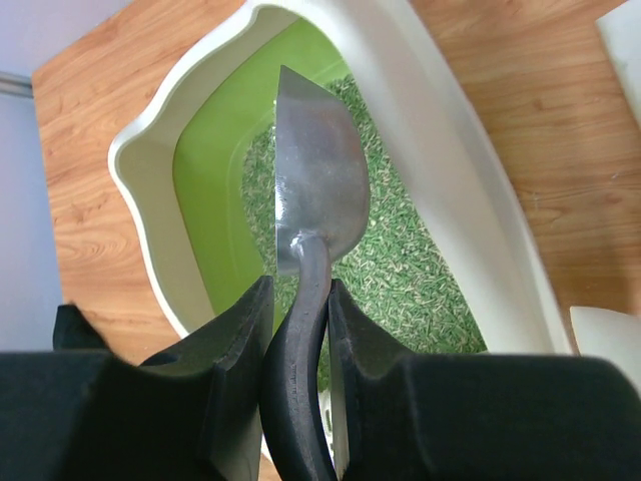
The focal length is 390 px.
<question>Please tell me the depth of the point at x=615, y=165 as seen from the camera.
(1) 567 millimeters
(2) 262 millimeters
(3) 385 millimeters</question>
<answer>(2) 262 millimeters</answer>
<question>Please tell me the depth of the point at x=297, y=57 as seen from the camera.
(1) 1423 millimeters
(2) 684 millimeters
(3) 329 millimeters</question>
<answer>(3) 329 millimeters</answer>
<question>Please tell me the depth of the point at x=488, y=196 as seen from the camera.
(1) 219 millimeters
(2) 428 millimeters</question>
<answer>(1) 219 millimeters</answer>
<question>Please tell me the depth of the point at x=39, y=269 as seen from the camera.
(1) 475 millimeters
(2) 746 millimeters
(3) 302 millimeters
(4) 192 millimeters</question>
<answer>(2) 746 millimeters</answer>
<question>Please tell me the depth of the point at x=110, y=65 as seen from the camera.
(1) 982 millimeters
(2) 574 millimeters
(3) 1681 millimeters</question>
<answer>(2) 574 millimeters</answer>
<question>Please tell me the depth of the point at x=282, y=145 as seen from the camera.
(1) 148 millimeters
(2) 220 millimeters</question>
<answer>(1) 148 millimeters</answer>
